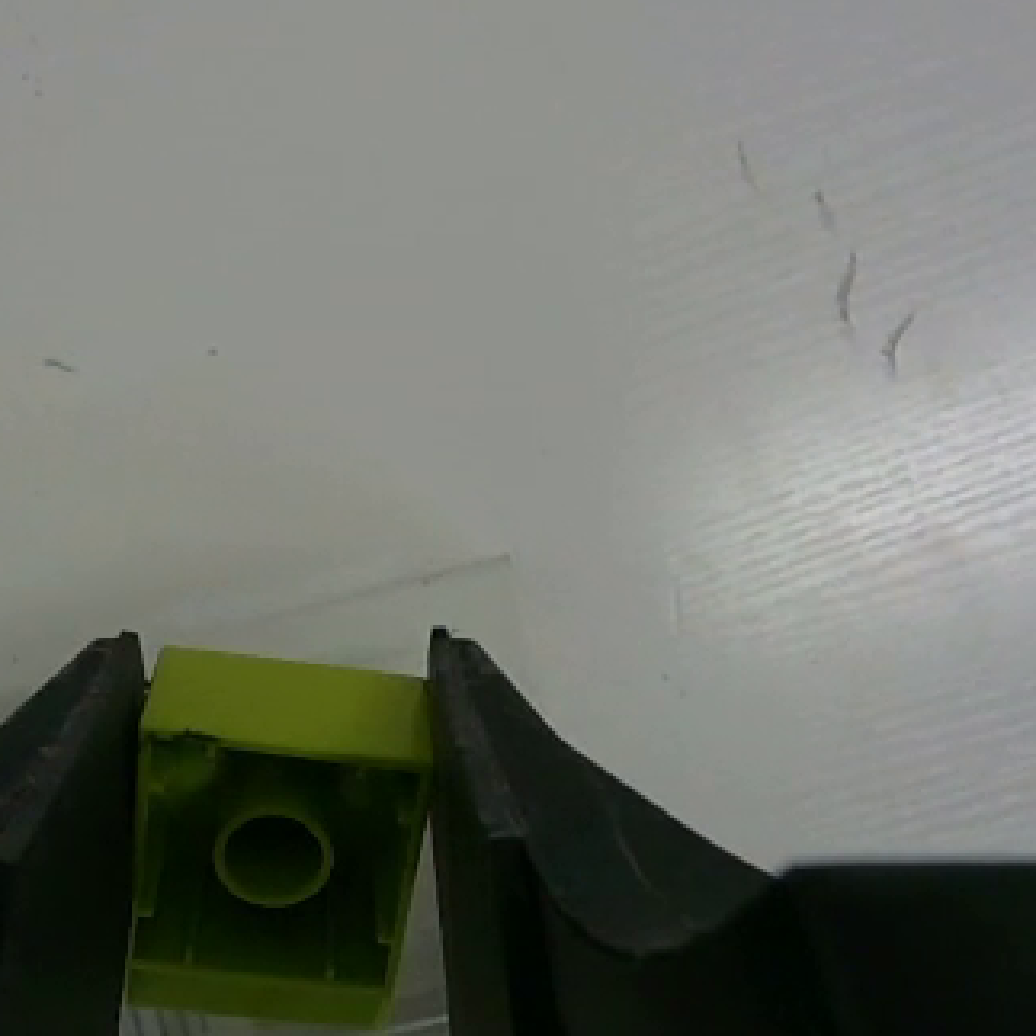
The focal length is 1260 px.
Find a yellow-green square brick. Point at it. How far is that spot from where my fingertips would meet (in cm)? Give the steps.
Where the fingertips would meet: pixel (285, 668), depth ≈ 14.9 cm
Yellow-green square brick: pixel (283, 774), depth ≈ 13.6 cm
Ahead = object depth − fingertip depth = 13.6 − 14.9 = -1.3 cm
Right of the fingertips ≈ 0.0 cm
Down from the fingertips ≈ 1.0 cm
Straight-line distance = √(ahead² + right² + down²) = √((-1.3)² + 0.0² + 1.0²) = 1.6 cm
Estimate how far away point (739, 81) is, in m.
0.316
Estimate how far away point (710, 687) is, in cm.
30.7
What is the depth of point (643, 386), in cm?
31.4
